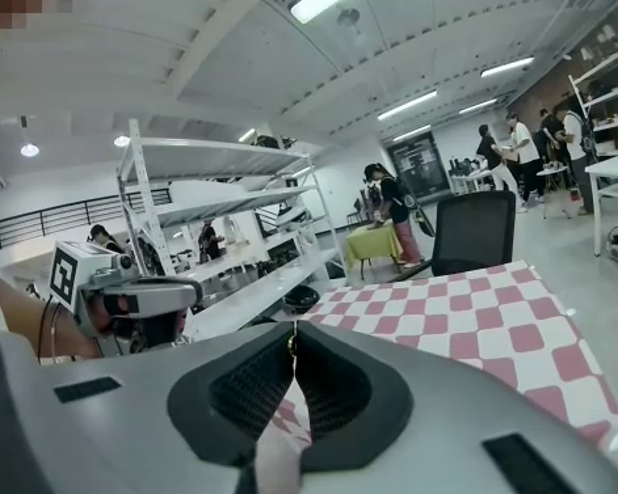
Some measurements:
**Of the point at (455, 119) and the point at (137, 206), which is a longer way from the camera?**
the point at (137, 206)

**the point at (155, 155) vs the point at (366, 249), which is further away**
the point at (366, 249)

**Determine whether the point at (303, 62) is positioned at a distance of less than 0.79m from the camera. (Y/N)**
N

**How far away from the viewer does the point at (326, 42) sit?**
~1.55m

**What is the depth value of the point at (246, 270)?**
~4.71m

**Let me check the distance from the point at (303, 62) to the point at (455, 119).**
~5.55m

